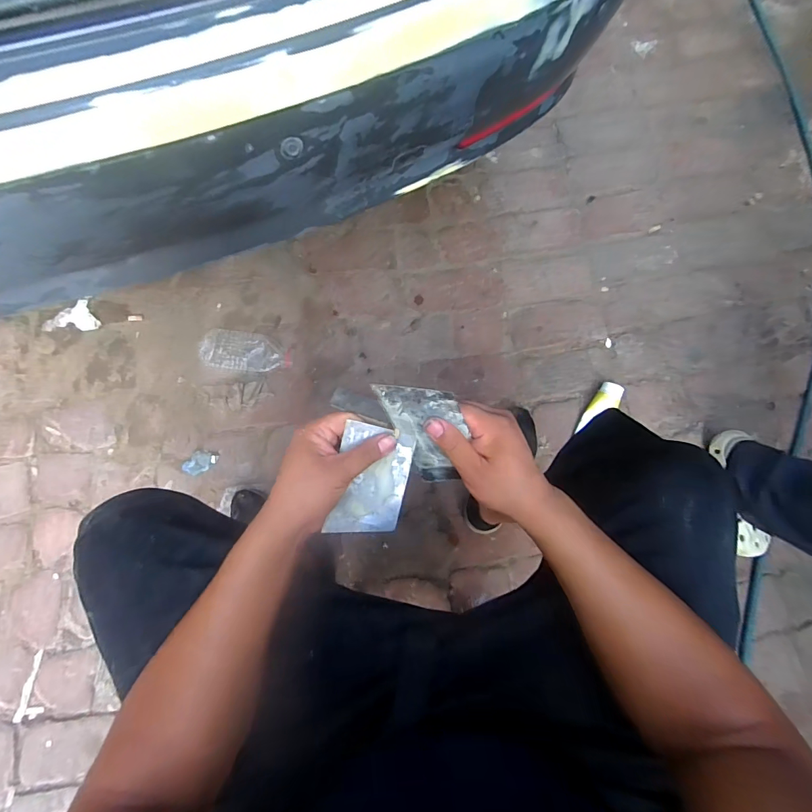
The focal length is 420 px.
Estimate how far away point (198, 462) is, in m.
0.926
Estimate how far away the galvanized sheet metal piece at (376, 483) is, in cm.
43.4
